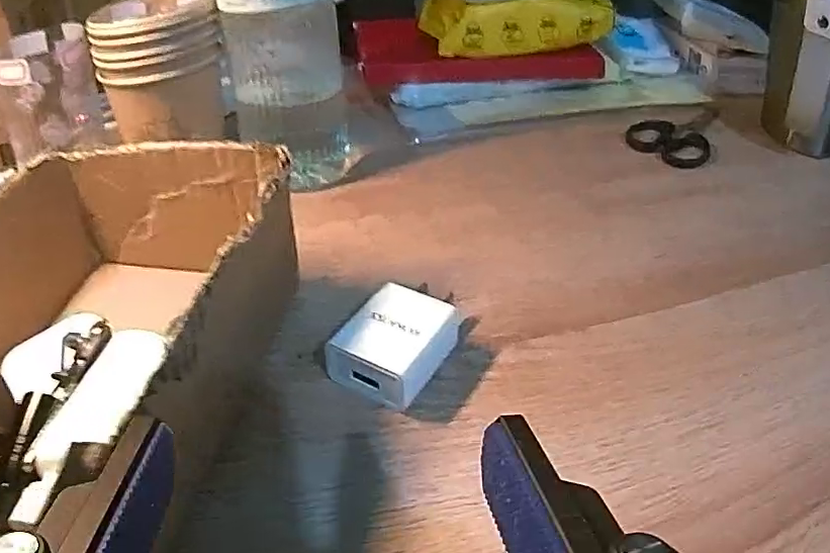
Q: Which border of the frame, right or left, lies furthest from the yellow pack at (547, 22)?
A: left
Q: The arm sets a ruler down so it separates the yellow pack from the white charger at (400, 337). Which side of the ruler is the white charger on in the image, right or left?
A: left
Q: A shout from the camera bounces off each object. Which of the white charger or the yellow pack sends its echo back slower?
A: the yellow pack
Q: If the image is revealed gradually from the bottom up, which of the yellow pack or the white charger appears first?
A: the white charger
Q: Reading the photo as a north-up map, which of the yellow pack or the white charger would you reach first when walking in from its northern edge?
A: the yellow pack
